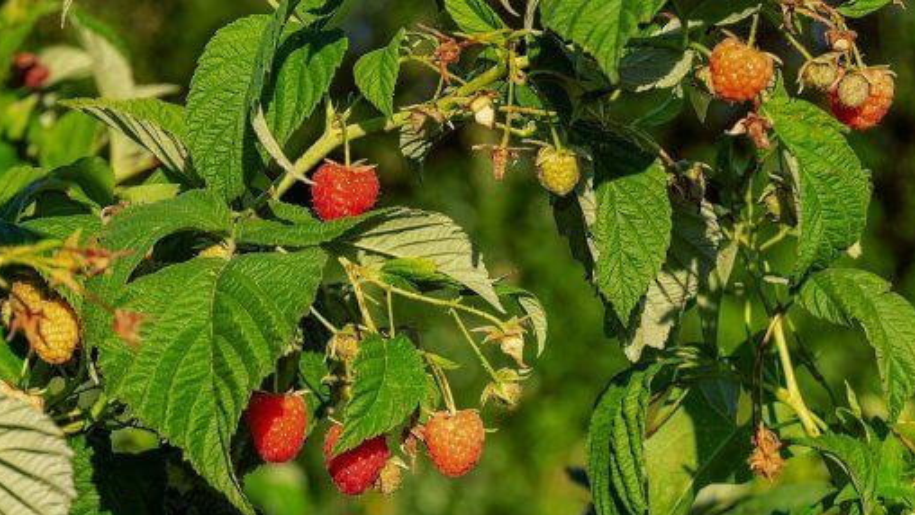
the surface at x=24, y=458 further from lens than the red raspberry located at x=355, y=461
no

the surface at x=735, y=191 further from lens than the orange raspberry located at x=739, y=71
yes

please estimate depth for the surface at x=861, y=294
Give it in centimetres.
82

